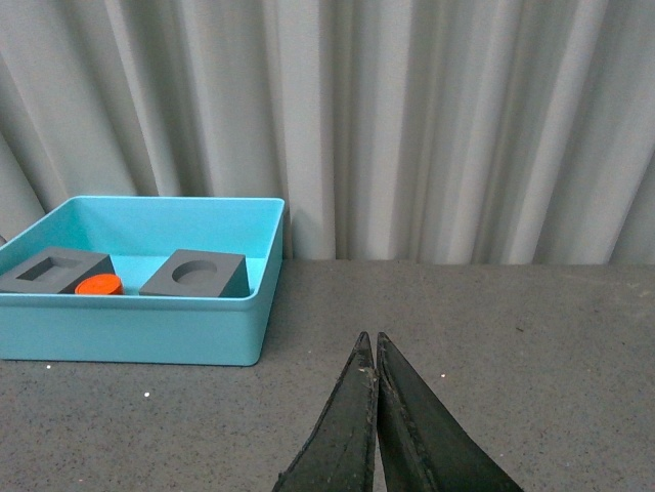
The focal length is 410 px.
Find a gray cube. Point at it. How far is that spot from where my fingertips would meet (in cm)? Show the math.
Where the fingertips would meet: pixel (360, 342), depth ~ 10.0 cm
Gray cube: pixel (191, 274), depth ~ 48.4 cm
Ahead = object depth - fingertip depth = 48.4 - 10.0 = 38.4 cm
Right of the fingertips ~ -17.0 cm
Down from the fingertips ~ 0.5 cm
Total distance = sqrt(ahead**2 + right**2 + down**2) = sqrt(38.4**2 + (-17.0)**2 + 0.5**2) = 42.0 cm
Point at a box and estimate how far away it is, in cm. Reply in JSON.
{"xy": [130, 327], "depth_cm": 41.8}
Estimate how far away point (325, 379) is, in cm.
43.4
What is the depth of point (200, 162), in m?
0.609
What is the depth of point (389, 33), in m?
0.491
